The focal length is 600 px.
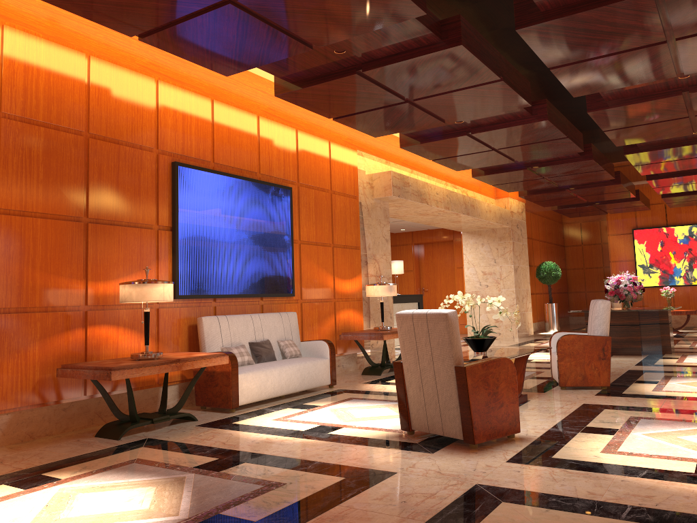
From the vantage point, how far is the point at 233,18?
4.74 m

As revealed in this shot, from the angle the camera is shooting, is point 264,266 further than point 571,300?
No

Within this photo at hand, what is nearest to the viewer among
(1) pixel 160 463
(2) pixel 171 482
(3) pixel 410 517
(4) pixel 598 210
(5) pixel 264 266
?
(3) pixel 410 517

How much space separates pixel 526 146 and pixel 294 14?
17.8 ft

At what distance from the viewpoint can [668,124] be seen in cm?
819

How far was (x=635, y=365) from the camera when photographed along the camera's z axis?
8.54 meters

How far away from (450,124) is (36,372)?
575cm

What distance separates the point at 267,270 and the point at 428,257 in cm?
1109

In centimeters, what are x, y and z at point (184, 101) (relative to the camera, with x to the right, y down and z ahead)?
(-181, -149, 664)

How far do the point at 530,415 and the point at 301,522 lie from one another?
3.01 m

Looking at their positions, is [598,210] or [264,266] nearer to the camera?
[264,266]

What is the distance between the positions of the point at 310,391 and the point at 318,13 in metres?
4.29

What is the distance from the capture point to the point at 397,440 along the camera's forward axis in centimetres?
449

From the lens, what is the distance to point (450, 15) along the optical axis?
22.0 ft

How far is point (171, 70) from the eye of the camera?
21.6 feet

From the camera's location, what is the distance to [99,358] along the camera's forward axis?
18.1 feet

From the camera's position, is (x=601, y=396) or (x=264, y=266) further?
(x=264, y=266)

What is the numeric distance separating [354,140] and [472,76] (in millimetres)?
3710

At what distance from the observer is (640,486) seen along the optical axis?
3.25m

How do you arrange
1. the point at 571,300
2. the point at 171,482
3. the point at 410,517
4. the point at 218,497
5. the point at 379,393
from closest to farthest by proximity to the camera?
the point at 410,517 → the point at 218,497 → the point at 171,482 → the point at 379,393 → the point at 571,300

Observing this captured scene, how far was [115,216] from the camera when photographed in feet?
18.9

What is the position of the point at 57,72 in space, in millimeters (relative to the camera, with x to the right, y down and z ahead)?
(-2604, -1475, 5398)

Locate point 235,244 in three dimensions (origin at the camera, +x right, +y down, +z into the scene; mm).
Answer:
(-1320, 79, 7065)
